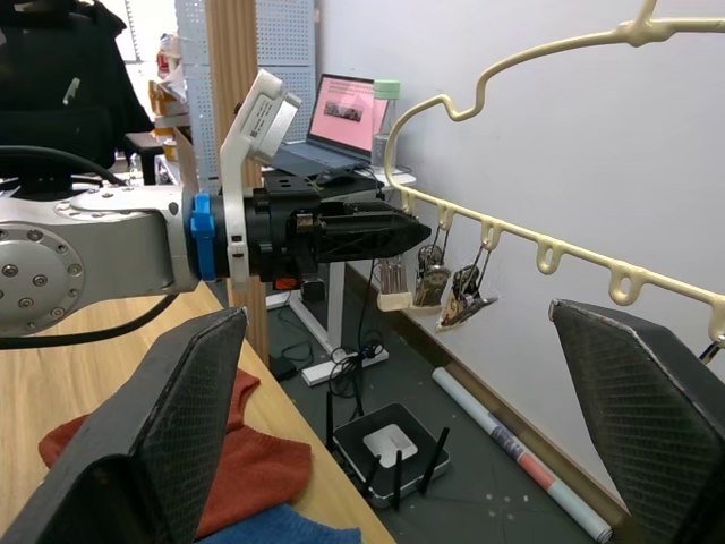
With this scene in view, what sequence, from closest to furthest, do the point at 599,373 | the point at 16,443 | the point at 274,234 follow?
the point at 599,373 < the point at 274,234 < the point at 16,443

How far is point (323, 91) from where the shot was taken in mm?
1488

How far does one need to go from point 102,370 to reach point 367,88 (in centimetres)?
113.4

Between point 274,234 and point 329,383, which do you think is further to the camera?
point 329,383

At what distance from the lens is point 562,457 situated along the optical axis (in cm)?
105.2

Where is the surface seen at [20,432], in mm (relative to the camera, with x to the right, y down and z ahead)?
(-296, 141, 374)

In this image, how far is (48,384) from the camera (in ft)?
1.394

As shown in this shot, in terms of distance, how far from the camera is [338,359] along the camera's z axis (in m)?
1.295

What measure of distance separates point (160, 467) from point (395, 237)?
9.27 inches

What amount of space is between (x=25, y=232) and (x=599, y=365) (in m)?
0.229

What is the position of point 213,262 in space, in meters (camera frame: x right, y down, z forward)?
(-0.086, -0.003, 0.252)

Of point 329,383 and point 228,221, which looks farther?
point 329,383

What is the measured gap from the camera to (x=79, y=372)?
0.444 metres

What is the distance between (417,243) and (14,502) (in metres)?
0.352

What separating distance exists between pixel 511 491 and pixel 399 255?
93.7 centimetres

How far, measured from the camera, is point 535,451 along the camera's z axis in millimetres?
1107

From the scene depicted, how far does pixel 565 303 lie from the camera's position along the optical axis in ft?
0.347

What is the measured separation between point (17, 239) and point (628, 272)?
26.7 centimetres

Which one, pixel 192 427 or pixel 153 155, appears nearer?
pixel 192 427

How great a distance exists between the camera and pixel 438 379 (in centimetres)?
128.0

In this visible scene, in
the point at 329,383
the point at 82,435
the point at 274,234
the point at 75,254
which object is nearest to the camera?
the point at 82,435

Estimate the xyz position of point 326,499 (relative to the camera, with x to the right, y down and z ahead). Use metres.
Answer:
(-0.031, 0.191, 0.363)

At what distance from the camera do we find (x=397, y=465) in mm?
919
